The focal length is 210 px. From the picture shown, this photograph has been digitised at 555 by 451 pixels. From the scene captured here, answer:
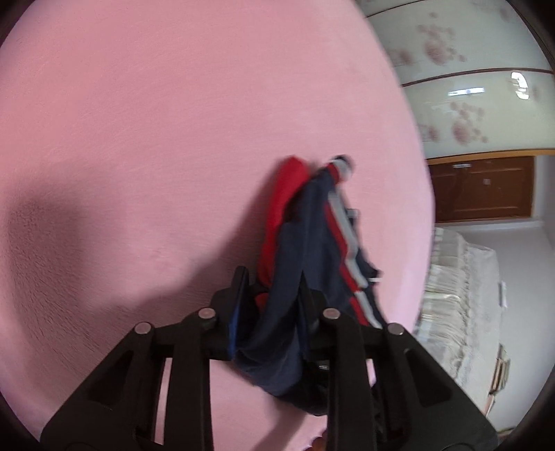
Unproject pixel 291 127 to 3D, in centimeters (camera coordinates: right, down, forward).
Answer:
(2.0, -8.5, 18.4)

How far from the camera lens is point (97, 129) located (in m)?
0.079

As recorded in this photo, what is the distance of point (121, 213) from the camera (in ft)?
0.293

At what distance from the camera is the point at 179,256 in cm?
10.9

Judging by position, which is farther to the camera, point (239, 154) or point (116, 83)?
point (239, 154)

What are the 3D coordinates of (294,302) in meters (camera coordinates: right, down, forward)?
(0.012, 0.041, 0.101)

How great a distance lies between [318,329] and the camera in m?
0.074

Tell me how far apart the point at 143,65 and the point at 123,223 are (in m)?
0.103

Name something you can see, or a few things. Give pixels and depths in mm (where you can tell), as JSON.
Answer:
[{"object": "navy cloth", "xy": [278, 329], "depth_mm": 100}, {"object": "brown wooden door", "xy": [481, 187]}, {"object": "pink bed", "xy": [173, 138], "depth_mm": 110}]

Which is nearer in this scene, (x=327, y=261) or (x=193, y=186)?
(x=193, y=186)

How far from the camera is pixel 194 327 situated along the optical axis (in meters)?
0.069

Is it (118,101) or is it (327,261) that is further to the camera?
(327,261)

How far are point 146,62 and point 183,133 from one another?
0.062m

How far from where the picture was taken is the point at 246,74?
15.3 cm

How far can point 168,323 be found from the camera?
99 mm

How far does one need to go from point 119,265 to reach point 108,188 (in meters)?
0.039

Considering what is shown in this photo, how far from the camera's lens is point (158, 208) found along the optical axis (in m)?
0.103

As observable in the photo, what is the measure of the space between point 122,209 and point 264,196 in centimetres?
9.6
